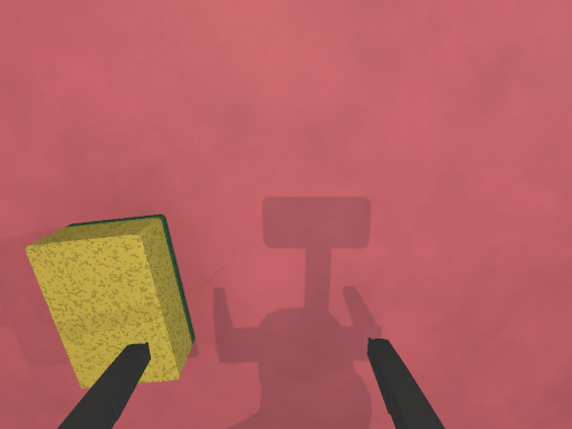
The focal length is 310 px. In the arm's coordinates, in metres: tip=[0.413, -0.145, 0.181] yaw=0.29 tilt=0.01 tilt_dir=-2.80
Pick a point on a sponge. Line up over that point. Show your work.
Sponge: pixel (115, 294)
Spot straight below the gripper: (271, 239)
Error right in the picture ≈ -0.084 m
Error up in the picture ≈ -0.017 m
Picture right, in the arm's axes = (cos(yaw), sin(yaw)) = (cos(0.29), sin(0.29)) = (0.958, 0.286)
Picture up, in the arm's axes = (-sin(yaw), cos(yaw)) = (-0.286, 0.958)
Move = error right × picture right + error up × picture up = -0.084 × (0.958, 0.286) + (-0.017) × (-0.286, 0.958) = (-0.076, -0.040) m
Target = tip + move = (0.413, -0.145) + (-0.076, -0.040) = (0.337, -0.185) m
Length of the move = √((-0.076)² + (-0.040)²) = 0.086 m
Lined up to begin with (within 0.02 m)? 0.086 ≥ 0.02, so no
